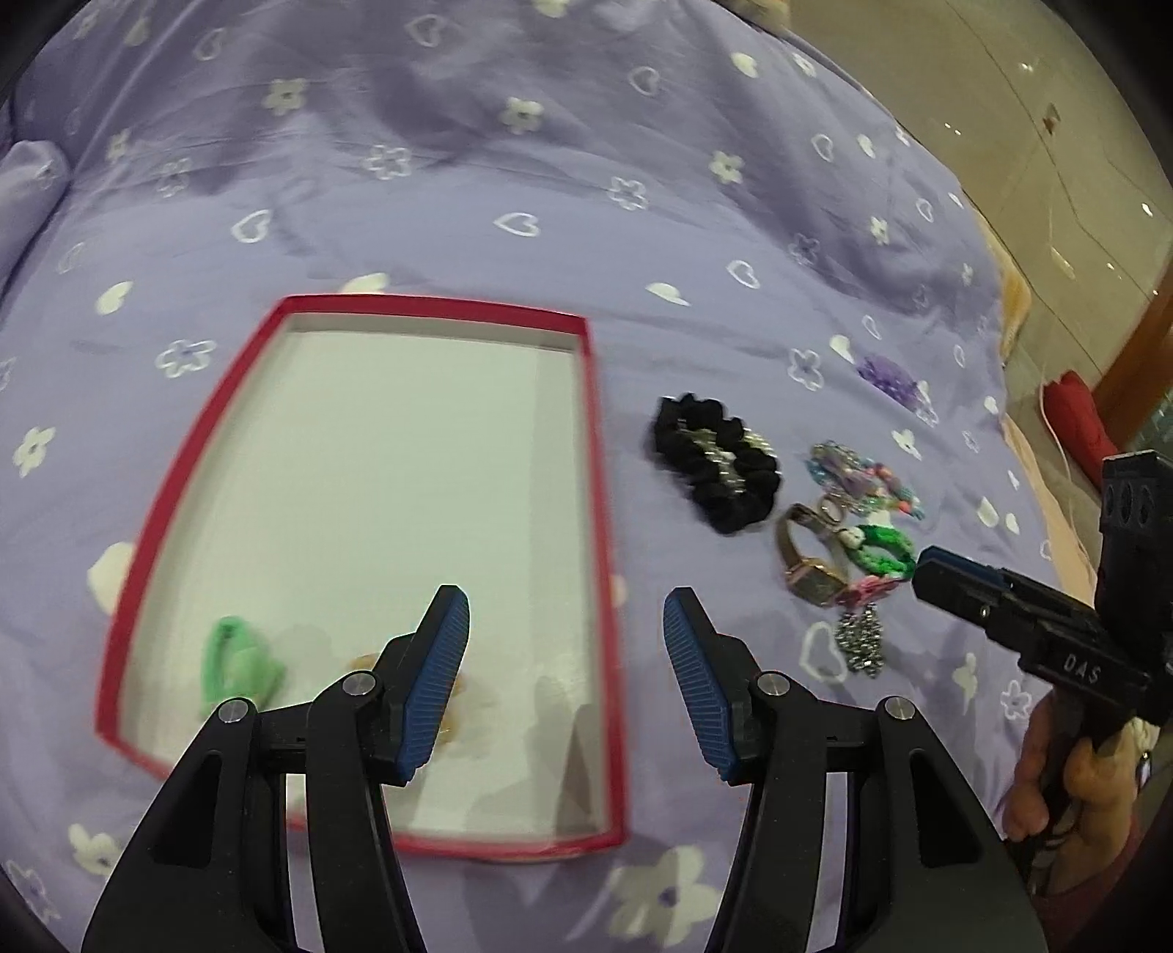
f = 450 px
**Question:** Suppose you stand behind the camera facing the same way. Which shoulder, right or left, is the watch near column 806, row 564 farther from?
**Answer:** Left

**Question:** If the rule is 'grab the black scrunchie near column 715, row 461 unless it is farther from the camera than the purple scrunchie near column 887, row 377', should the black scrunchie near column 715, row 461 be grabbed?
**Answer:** Yes

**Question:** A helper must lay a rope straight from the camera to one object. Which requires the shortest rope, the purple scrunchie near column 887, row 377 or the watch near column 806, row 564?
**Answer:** The watch

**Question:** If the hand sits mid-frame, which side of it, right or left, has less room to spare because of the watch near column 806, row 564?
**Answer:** Right

